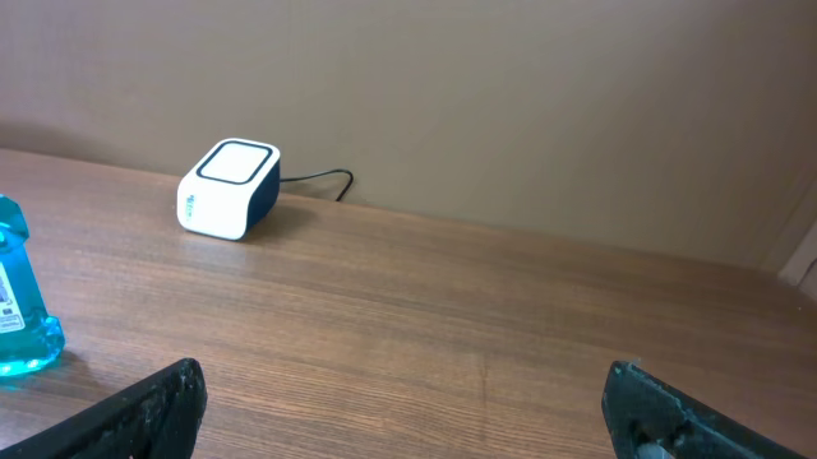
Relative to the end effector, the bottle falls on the left.
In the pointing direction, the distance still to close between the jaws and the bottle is 6.0 inches.
